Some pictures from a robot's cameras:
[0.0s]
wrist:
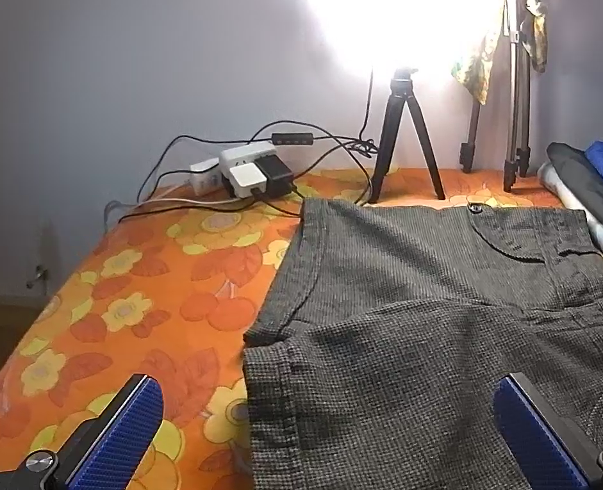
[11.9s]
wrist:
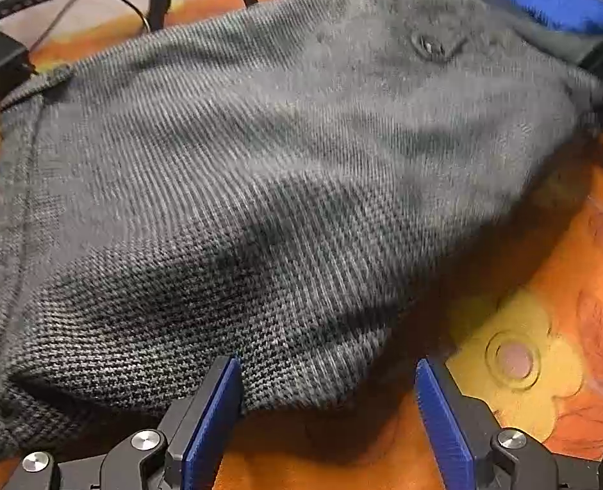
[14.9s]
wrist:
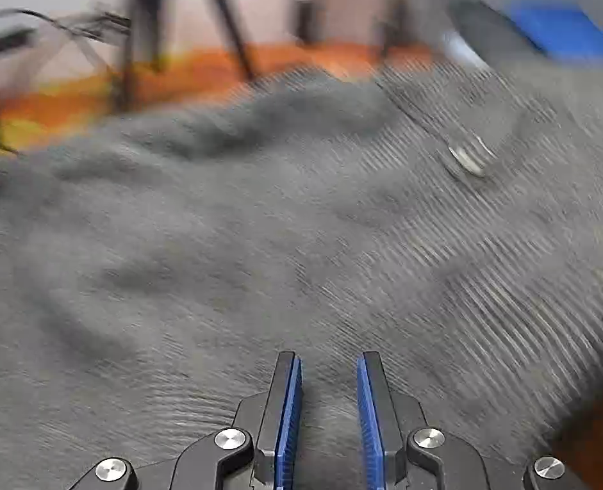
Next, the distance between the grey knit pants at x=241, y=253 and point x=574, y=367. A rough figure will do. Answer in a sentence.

My estimate is 133 mm.

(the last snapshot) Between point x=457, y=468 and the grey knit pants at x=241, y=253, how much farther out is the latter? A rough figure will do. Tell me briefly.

93 mm farther.

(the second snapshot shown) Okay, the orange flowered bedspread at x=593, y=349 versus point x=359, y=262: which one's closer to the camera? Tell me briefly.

Point x=359, y=262.

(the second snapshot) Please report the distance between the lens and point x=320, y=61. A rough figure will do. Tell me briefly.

Roughly 242 mm.

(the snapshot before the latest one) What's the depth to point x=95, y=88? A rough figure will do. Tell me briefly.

About 215 mm.

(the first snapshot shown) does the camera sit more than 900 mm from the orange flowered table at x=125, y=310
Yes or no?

No.

